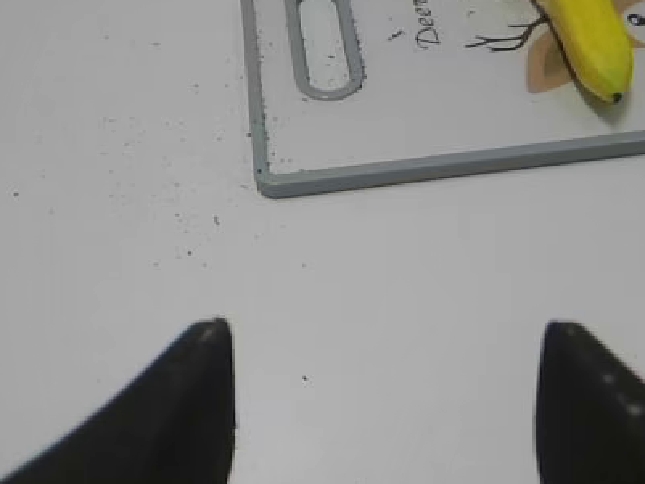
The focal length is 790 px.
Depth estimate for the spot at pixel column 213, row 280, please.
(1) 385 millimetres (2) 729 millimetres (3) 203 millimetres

1

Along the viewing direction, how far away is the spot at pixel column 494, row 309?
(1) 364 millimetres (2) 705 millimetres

1

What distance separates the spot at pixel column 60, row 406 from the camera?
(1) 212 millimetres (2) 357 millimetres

2

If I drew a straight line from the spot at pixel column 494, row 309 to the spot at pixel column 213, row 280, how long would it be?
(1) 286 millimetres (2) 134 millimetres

2

